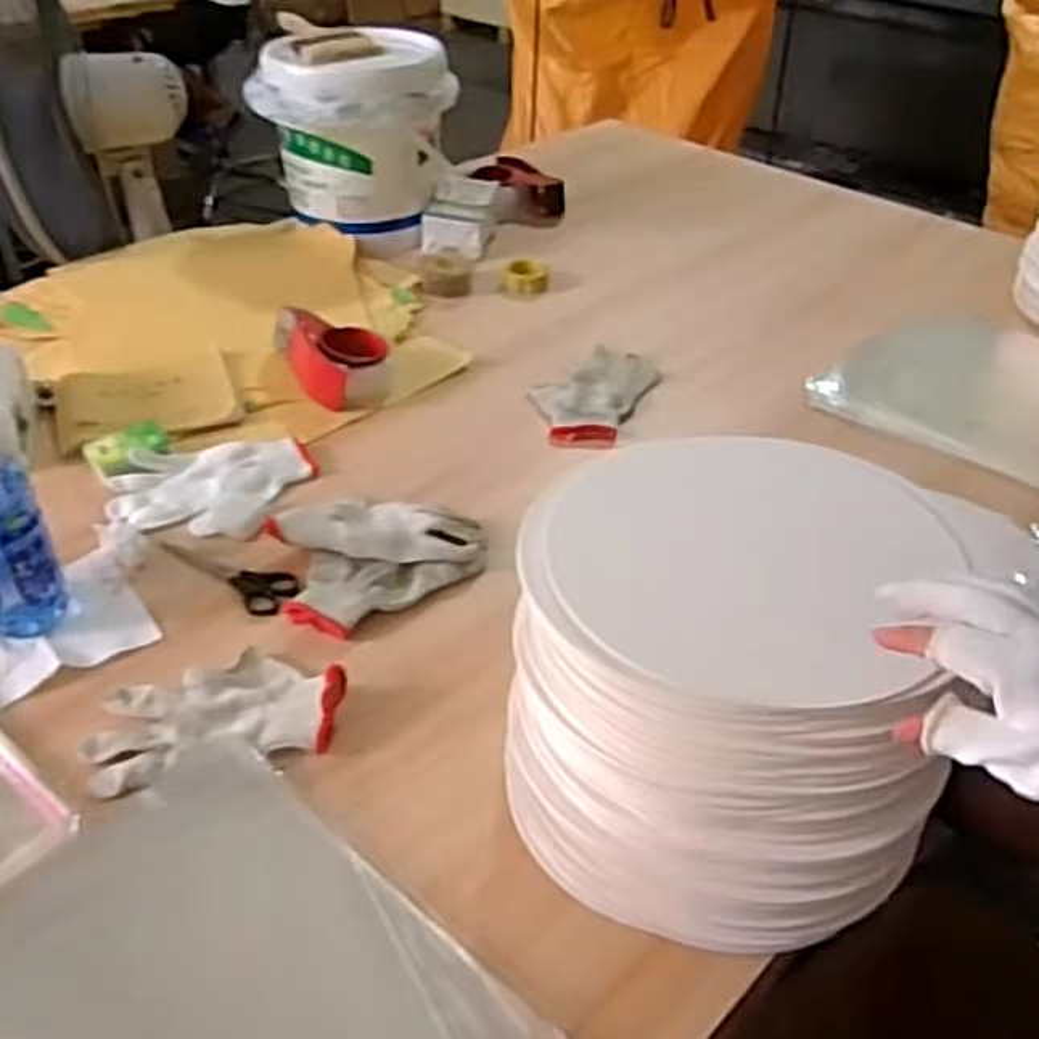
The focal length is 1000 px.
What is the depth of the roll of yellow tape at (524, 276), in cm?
135.9
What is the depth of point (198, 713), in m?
0.738
